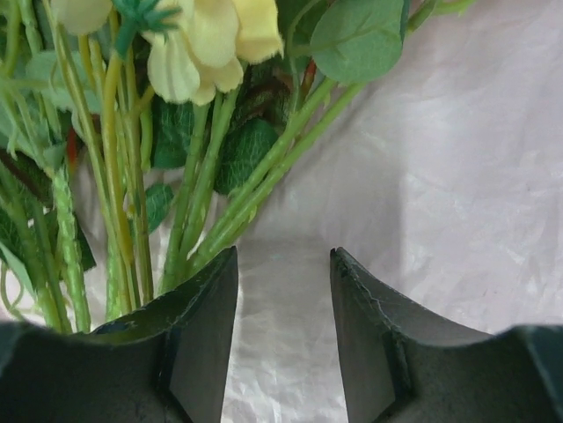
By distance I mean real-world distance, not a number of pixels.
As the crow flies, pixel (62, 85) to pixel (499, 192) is 15.5 cm.
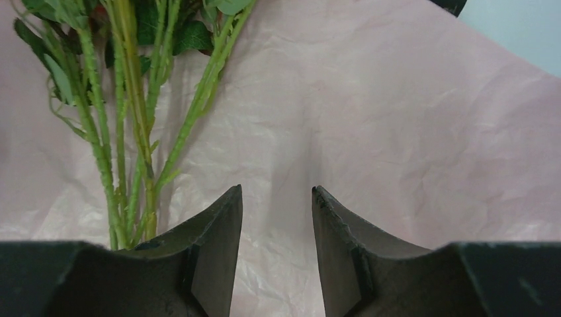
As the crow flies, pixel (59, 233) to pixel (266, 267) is 15.1 cm.
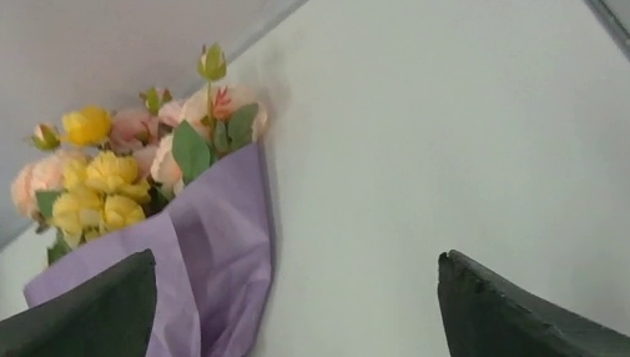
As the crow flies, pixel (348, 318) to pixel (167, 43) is 36.3 cm.
